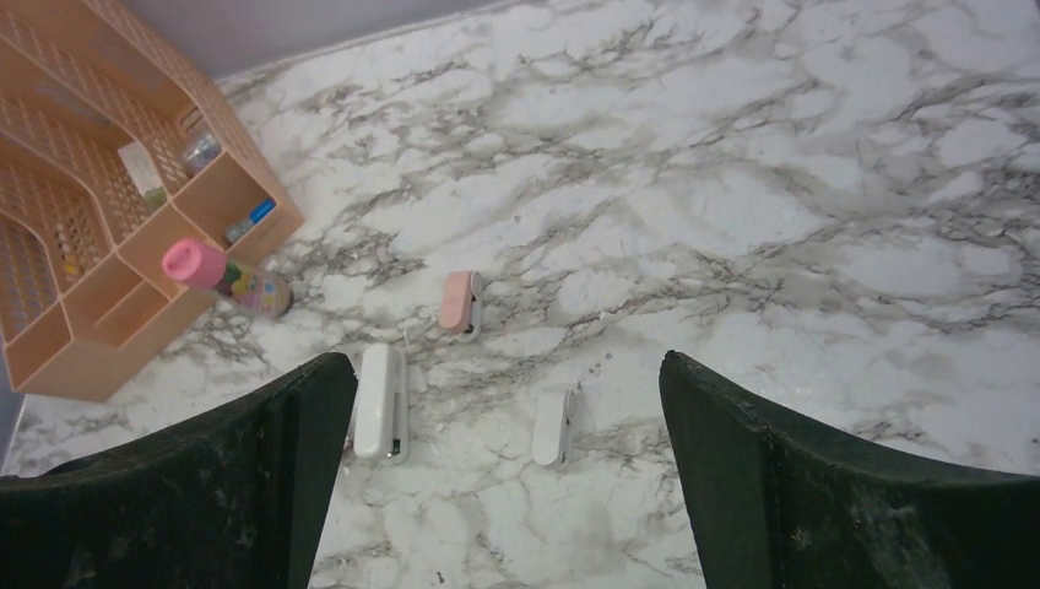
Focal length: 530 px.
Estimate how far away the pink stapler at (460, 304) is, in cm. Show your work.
True size ≈ 5.8 cm
Edge pixels: (458, 334), (464, 272)
Size in the image = √((464 - 458)² + (334 - 272)²) = 62 px
Distance = focal length × true size / size in the image = 530 × 5.8 / 62 = 49.6 cm
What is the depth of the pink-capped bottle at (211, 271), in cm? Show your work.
True size ≈ 12.8 cm
Edge pixels: (167, 251), (289, 307)
Size in the image = √((289 - 167)² + (307 - 251)²) = 134 px
Distance = focal length × true size / size in the image = 530 × 12.8 / 134 = 50.6 cm
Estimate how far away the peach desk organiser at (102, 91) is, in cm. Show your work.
True size ≈ 39.6 cm
Edge pixels: (151, 31), (151, 357)
Size in the image = 357 - 31 = 326 px
Distance = focal length × true size / size in the image = 530 × 39.6 / 326 = 64.4 cm
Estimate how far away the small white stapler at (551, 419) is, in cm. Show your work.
True size ≈ 5.8 cm
Edge pixels: (550, 465), (553, 392)
Size in the image = √((553 - 550)² + (465 - 392)²) = 73 px
Distance = focal length × true size / size in the image = 530 × 5.8 / 73 = 42.1 cm
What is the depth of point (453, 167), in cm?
57.4
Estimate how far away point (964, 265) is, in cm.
39.6
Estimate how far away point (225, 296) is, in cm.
51.3
